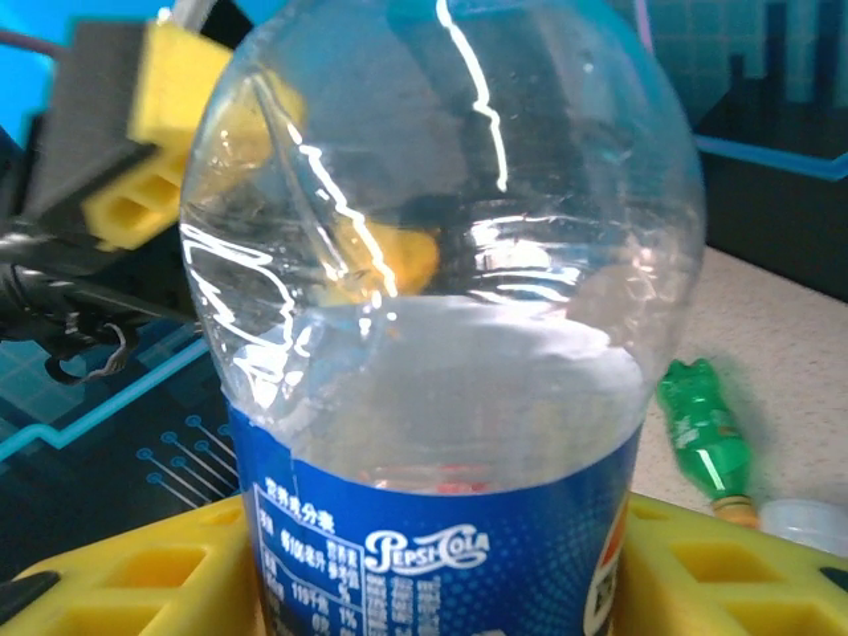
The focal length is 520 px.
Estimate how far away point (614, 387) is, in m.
0.062
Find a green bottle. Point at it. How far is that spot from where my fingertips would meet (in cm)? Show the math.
Where the fingertips would meet: at (433, 515), depth ≈ 9.3 cm
Green bottle: at (710, 449), depth ≈ 42.9 cm
Forward = object depth - fingertip depth = 42.9 - 9.3 = 33.6 cm
Right of the fingertips ≈ 23.6 cm
Down from the fingertips ≈ 7.1 cm
Total distance = sqrt(forward^2 + right^2 + down^2) = sqrt(33.6^2 + 23.6^2 + 7.1^2) = 41.7 cm
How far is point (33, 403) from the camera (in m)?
0.569
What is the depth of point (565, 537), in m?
0.059
